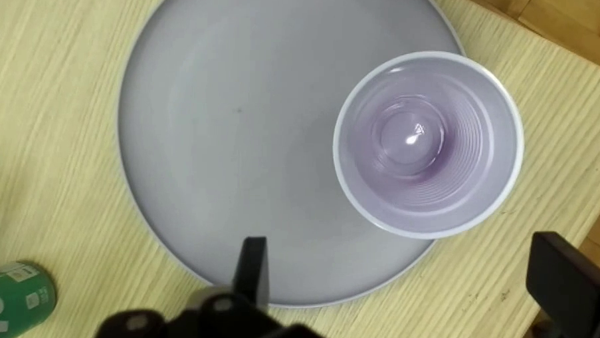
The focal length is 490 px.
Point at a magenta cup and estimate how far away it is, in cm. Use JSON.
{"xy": [428, 140], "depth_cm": 35.9}
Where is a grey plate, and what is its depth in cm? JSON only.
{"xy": [263, 40], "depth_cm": 36.2}
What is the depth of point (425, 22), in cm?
34.5
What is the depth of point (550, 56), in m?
0.343
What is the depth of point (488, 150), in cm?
26.6
